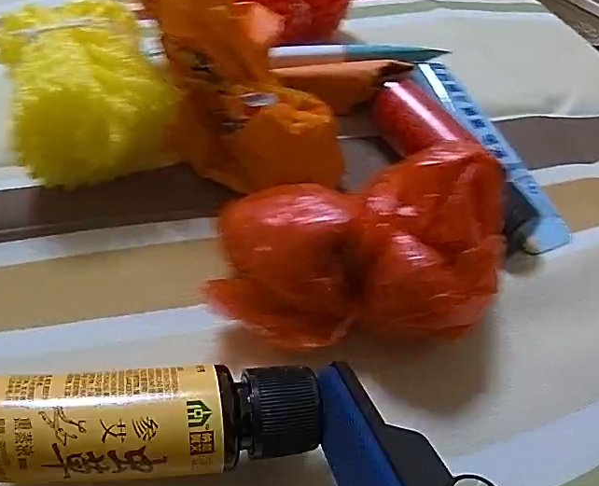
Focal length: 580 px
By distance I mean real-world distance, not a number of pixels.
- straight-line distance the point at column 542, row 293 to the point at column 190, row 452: 12 cm.
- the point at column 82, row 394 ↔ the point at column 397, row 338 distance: 9 cm.
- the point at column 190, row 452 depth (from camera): 11 cm.
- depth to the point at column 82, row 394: 10 cm.
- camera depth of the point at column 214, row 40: 16 cm.
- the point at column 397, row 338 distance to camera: 16 cm.
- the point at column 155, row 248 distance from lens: 17 cm.
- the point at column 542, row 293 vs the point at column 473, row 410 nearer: The point at column 473, row 410.
